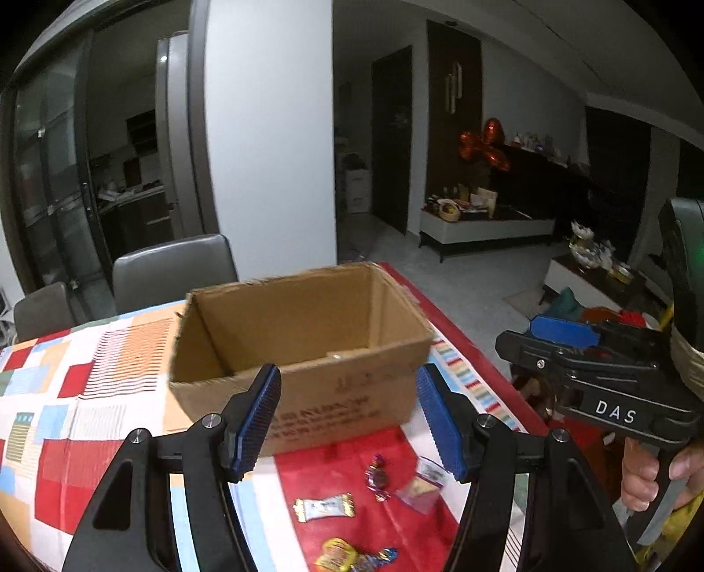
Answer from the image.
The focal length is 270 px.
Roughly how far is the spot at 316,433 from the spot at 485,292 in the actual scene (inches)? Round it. Approximately 77 in.
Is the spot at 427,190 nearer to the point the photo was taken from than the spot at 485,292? No.
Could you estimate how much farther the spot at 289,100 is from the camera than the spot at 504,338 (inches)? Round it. The spot at 289,100 sits 32 in further back.
